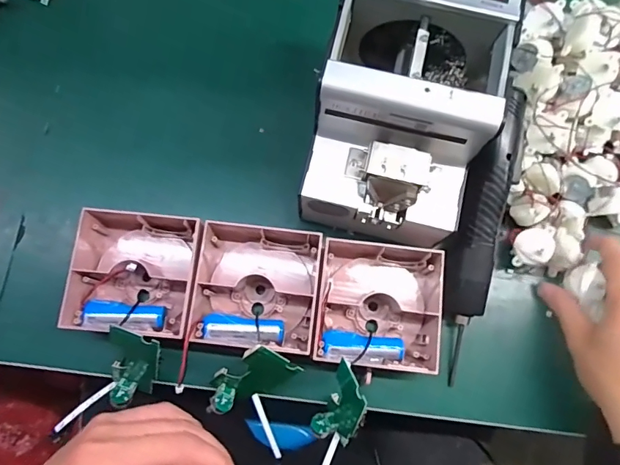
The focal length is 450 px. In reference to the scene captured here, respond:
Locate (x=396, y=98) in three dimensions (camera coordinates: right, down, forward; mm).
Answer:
(59, -91, 306)

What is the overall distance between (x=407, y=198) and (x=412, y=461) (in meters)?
0.332

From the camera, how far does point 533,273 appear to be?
42.6cm

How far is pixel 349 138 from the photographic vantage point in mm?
364

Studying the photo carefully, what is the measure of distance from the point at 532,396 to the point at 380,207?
0.221 meters

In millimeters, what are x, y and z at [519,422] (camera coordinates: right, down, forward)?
(182, 165, 391)

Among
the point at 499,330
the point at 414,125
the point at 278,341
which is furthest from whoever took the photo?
the point at 499,330

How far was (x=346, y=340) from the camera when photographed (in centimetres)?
37.9

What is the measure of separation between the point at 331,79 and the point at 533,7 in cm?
26.2

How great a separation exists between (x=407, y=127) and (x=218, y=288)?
0.206m

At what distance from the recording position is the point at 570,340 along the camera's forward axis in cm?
37.7

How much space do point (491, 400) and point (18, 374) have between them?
1163 millimetres

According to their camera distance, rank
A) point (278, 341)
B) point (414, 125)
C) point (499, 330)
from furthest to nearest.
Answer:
1. point (499, 330)
2. point (278, 341)
3. point (414, 125)

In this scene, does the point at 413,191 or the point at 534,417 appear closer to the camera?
the point at 413,191

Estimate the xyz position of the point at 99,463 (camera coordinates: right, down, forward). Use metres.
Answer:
(-0.111, 0.122, 0.238)

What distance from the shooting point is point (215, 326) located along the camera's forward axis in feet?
1.248

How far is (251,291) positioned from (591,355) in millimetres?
282

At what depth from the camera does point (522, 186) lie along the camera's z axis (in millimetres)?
406

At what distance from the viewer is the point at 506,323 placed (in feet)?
1.359

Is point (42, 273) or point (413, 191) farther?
point (42, 273)

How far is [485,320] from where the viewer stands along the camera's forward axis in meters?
0.412

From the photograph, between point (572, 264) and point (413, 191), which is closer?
point (413, 191)

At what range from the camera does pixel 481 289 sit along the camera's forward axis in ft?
1.272
